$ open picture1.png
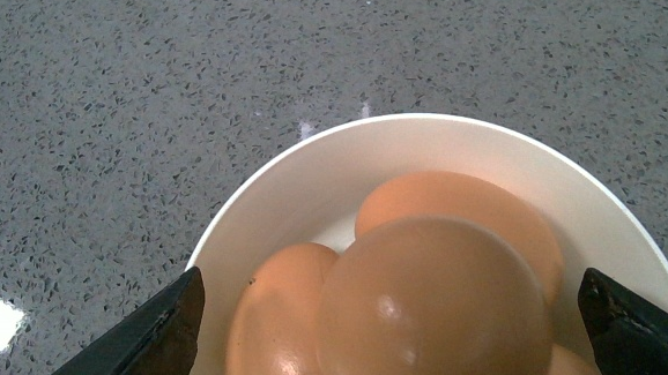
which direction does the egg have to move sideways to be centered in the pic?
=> Left
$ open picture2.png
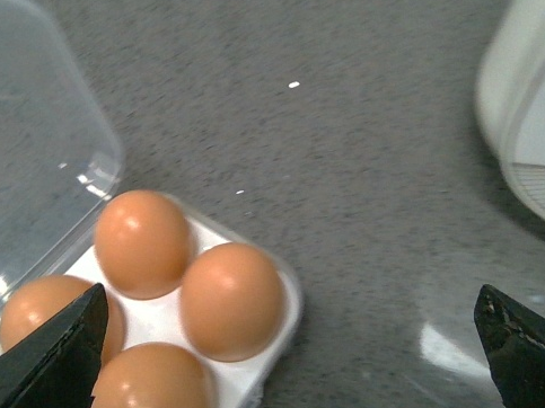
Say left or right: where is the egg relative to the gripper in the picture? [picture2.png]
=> Left
